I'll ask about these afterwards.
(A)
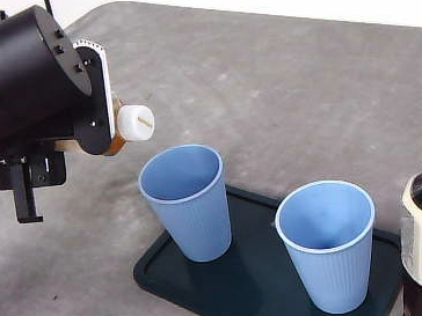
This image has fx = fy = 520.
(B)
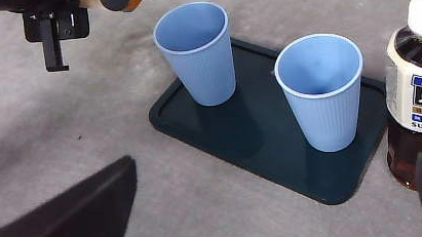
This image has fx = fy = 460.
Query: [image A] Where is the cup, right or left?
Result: right
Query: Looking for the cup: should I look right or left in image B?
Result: right
